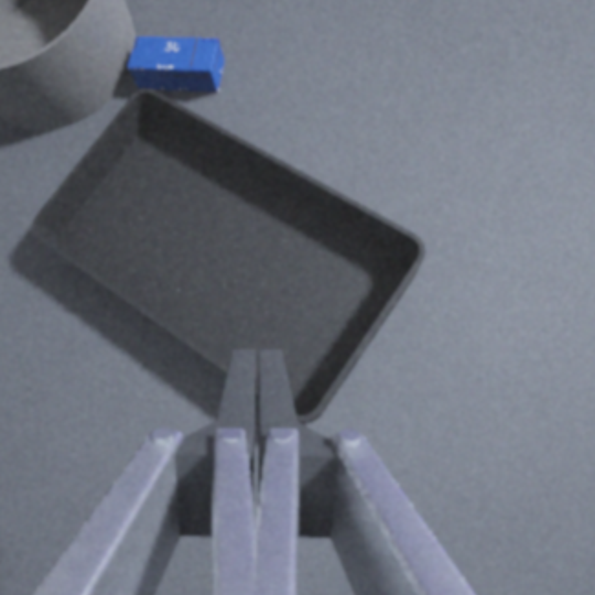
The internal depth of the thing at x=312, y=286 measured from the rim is 3.2 centimeters.
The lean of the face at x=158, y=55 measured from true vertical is 90°.
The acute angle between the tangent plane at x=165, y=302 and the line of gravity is 90°.
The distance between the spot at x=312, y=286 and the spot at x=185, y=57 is 22.9 centimeters.
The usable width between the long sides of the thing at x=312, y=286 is 14.8 centimeters.
